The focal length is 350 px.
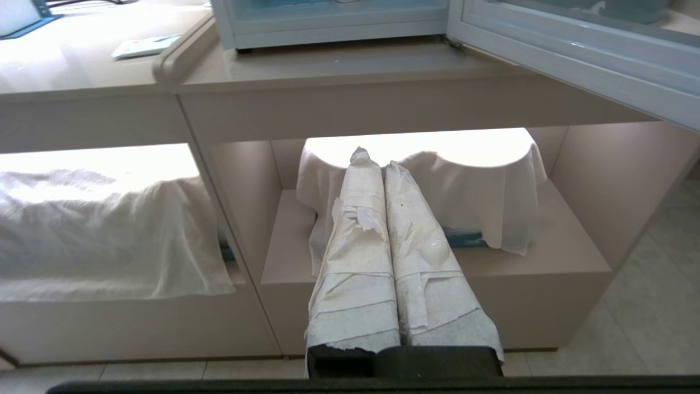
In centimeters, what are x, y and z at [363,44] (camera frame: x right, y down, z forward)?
(2.1, -24.8, 57.0)

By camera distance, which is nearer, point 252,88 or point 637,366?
point 252,88

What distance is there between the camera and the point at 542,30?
0.396 metres

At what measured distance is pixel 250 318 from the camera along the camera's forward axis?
0.944 meters

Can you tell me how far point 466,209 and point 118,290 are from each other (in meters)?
0.842

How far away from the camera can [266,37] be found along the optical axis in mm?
547

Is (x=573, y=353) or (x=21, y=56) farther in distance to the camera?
(x=573, y=353)

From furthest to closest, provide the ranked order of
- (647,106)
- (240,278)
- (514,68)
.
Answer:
(240,278) > (514,68) > (647,106)

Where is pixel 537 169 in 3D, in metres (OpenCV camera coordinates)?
(0.430, -0.066, 0.816)

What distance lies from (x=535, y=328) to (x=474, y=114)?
740 millimetres

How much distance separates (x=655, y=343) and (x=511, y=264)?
678 mm

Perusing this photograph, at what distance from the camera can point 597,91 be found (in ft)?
1.167

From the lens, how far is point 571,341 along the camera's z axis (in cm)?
111.0

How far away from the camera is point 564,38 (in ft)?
1.238

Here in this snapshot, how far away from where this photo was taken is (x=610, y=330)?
1124 mm

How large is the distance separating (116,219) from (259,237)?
332 millimetres

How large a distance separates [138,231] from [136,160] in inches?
7.19

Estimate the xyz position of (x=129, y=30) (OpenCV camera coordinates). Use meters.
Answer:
(-0.461, -0.351, 0.736)

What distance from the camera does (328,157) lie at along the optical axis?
2.568 feet

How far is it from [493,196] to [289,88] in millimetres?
482

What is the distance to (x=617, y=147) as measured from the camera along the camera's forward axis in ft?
2.558

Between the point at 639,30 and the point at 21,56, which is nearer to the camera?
the point at 639,30

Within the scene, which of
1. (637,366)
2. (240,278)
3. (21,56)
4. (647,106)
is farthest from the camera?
(637,366)
